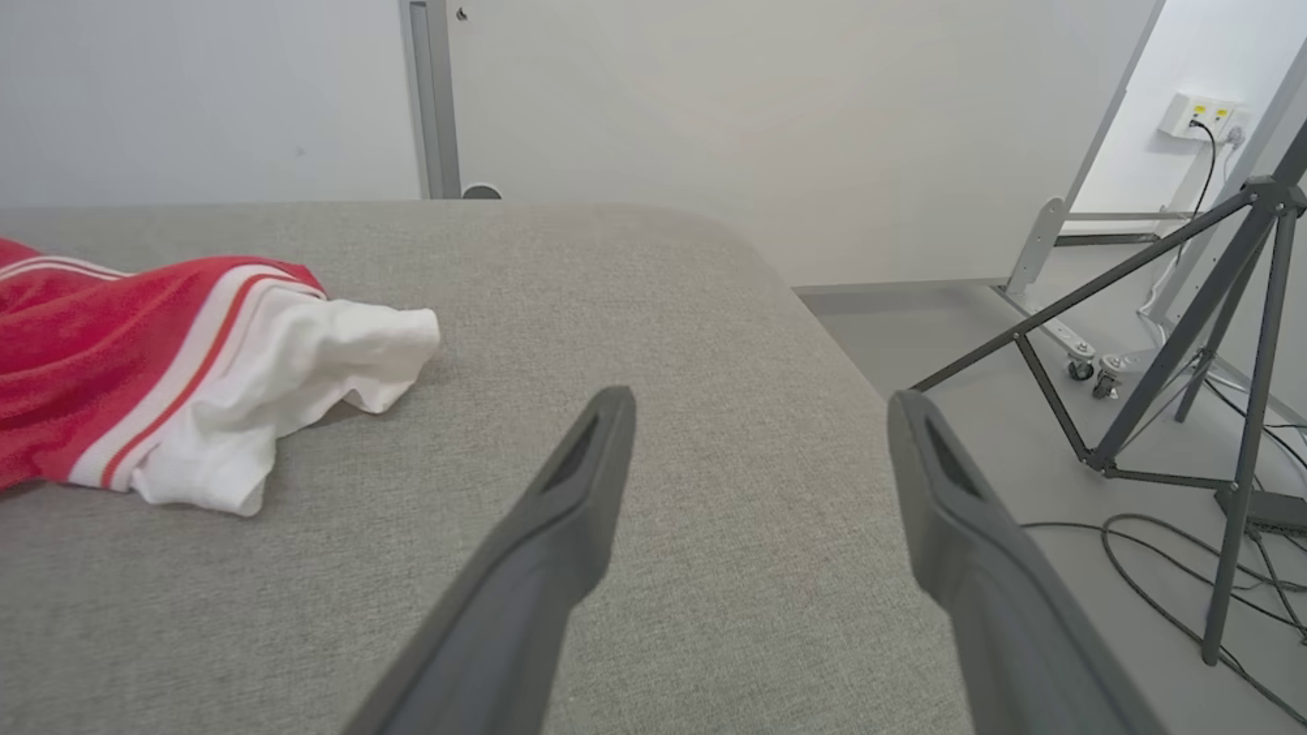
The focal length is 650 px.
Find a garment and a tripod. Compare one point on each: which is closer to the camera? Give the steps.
Garment: at (120, 382), depth ≈ 22.0 cm
Tripod: at (1272, 202), depth ≈ 68.1 cm
Compare the depths: 22.0 < 68.1
Closer to the camera: garment
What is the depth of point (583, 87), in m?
0.725
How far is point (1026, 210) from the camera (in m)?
1.119
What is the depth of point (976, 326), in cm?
123.2
